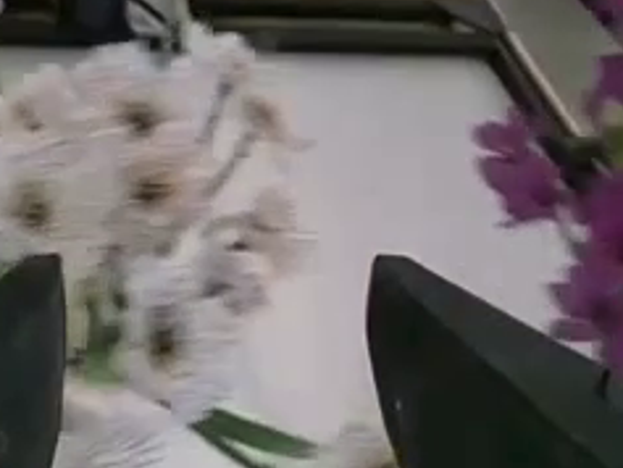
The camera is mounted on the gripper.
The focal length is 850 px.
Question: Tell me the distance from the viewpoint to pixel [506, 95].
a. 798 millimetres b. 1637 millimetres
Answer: a. 798 millimetres

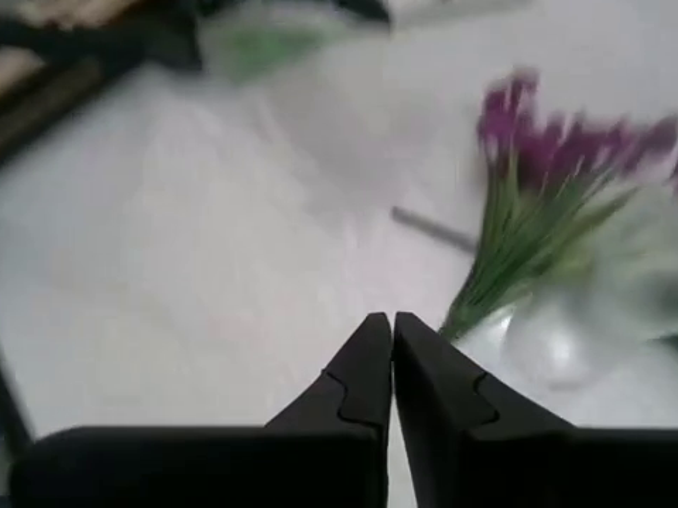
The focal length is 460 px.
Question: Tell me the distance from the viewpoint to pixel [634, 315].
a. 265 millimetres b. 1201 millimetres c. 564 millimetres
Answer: a. 265 millimetres

